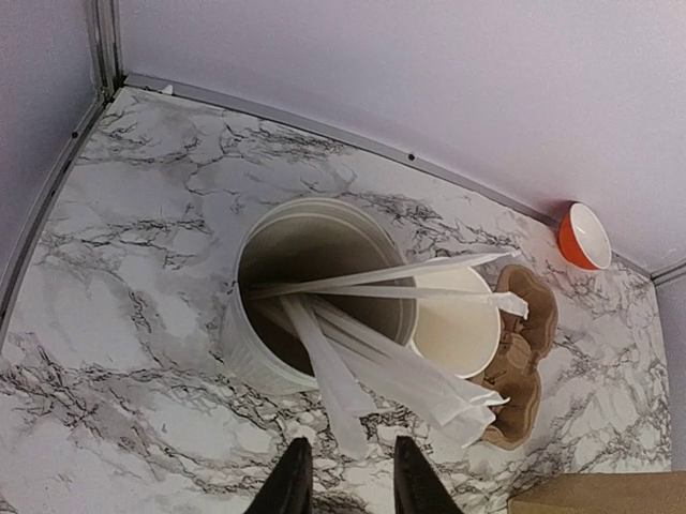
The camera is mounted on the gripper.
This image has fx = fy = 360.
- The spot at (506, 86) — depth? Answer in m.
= 0.365
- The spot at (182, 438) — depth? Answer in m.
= 0.257
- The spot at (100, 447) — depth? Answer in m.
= 0.225
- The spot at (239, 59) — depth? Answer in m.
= 0.370
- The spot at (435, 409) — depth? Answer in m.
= 0.131
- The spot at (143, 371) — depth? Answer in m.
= 0.265
